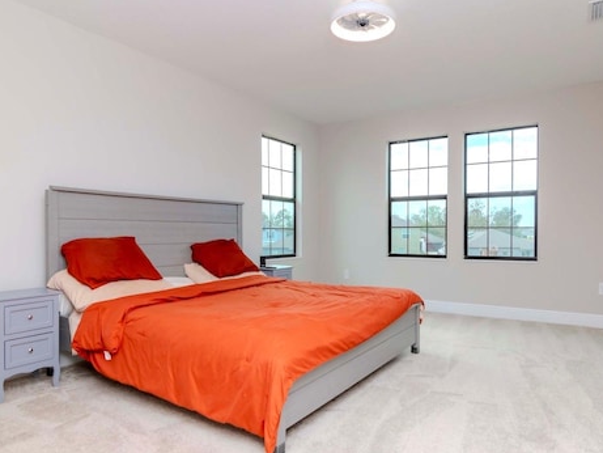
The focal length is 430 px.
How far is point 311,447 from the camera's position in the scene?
1.99 m

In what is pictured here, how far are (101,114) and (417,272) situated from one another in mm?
3879

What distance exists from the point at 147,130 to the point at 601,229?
4.56 meters

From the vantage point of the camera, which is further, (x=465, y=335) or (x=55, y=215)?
(x=465, y=335)

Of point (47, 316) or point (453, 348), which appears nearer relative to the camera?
point (47, 316)

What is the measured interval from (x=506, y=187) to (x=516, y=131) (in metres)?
0.65

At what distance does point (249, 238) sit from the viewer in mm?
4914

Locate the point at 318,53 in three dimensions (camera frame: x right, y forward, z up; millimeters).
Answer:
(154, 3719, 1495)

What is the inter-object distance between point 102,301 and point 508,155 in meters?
4.39

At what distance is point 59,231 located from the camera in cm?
319

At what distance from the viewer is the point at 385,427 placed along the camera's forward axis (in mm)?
2162

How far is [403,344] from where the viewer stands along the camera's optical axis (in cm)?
323

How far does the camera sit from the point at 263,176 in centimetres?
533

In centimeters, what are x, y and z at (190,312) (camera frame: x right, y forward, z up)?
(-65, 256, -51)

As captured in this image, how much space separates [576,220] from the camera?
14.3 ft

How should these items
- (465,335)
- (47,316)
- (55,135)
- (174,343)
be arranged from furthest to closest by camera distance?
(465,335) → (55,135) → (47,316) → (174,343)

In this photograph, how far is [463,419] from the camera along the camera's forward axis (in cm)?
223

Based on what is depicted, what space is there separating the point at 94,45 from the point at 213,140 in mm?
1353

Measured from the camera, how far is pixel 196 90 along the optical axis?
4.32 metres

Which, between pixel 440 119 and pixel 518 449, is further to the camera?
pixel 440 119

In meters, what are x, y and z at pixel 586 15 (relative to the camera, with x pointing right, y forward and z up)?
(2.03, 2.95, 1.50)

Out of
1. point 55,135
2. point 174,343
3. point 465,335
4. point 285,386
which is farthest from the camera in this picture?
point 465,335

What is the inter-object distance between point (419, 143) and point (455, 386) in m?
3.52
